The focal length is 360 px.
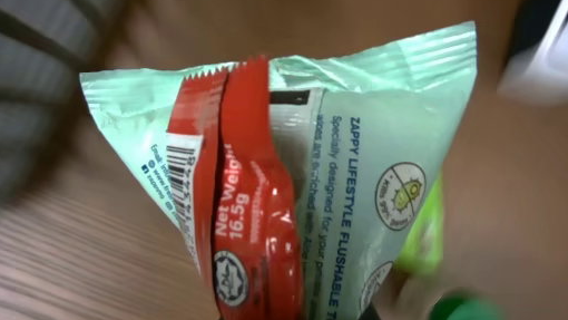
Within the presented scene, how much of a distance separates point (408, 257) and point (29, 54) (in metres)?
0.372

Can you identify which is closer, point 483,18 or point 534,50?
point 534,50

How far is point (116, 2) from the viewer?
1.113ft

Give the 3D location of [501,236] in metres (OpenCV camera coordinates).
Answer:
(0.266, 0.094, 0.424)

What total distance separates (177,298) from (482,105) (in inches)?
15.60

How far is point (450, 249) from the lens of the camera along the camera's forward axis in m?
0.412

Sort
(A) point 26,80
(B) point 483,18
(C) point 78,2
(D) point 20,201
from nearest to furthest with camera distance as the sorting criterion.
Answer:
(A) point 26,80, (C) point 78,2, (D) point 20,201, (B) point 483,18

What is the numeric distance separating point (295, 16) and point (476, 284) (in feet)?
1.225

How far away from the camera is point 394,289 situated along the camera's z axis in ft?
1.321

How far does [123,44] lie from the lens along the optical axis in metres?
0.342

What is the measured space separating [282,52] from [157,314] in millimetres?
289

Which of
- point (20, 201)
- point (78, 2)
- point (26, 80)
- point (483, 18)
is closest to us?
point (26, 80)

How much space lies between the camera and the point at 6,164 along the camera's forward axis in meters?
0.285

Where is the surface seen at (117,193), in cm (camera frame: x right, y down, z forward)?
(-15.6, 3.2, 34.8)

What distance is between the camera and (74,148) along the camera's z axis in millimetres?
339

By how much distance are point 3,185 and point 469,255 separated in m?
0.474

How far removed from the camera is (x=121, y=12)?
341mm

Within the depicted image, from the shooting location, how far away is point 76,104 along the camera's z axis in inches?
13.29

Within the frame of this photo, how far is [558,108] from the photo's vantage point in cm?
43.0

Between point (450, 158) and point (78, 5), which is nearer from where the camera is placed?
point (78, 5)

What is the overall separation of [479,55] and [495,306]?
304 millimetres

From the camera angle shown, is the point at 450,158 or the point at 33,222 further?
the point at 450,158

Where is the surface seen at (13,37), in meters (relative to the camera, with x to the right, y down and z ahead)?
(-0.151, -0.069, 0.210)
